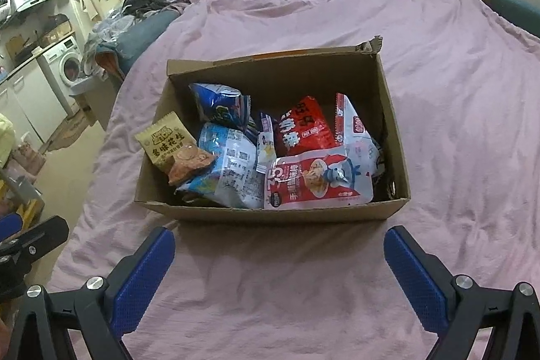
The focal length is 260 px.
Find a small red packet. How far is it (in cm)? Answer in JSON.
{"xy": [301, 129], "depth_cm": 28.1}
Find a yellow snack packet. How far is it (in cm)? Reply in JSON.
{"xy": [168, 135], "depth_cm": 28.2}
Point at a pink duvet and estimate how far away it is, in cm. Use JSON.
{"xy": [470, 143], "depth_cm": 31.3}
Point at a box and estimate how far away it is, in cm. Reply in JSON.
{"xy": [276, 81], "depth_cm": 32.9}
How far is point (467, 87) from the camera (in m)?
0.408
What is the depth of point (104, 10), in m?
2.124
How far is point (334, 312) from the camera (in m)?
0.208
